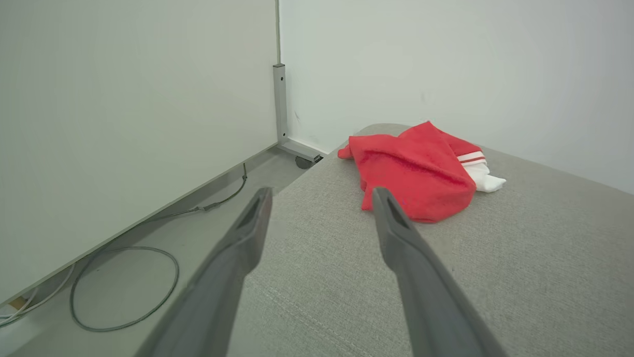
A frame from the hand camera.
distance camera to the point at (421,135) (centimeters):
33.2
distance from camera to the garment near (413,170) (centimeters):
30.9
depth to the point at (406,52) (centimeters):
63.3
closer to viewer the point at (77,11) vs the point at (552,40):
point at (77,11)
which farther the point at (509,320) vs the point at (423,340):
point at (509,320)
